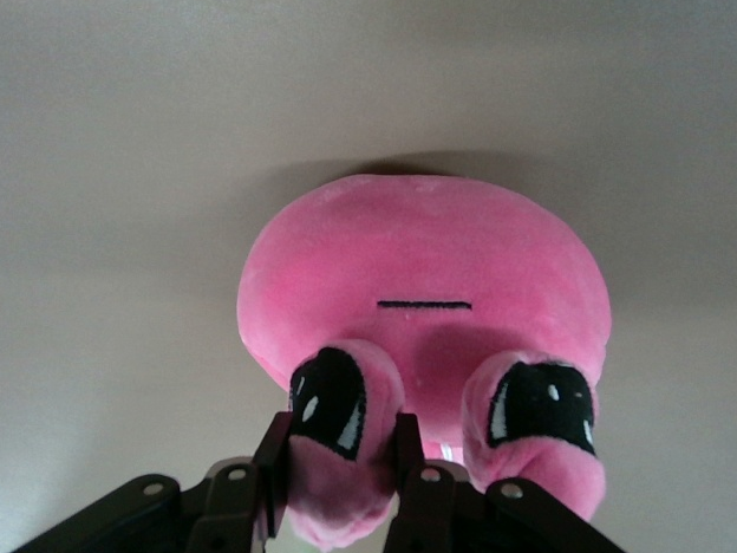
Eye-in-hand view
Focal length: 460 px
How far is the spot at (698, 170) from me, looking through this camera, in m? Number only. 0.266
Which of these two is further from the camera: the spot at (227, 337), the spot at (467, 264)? spot at (227, 337)
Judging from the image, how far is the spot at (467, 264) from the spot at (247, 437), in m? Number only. 0.318
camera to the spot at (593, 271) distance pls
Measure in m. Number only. 0.192
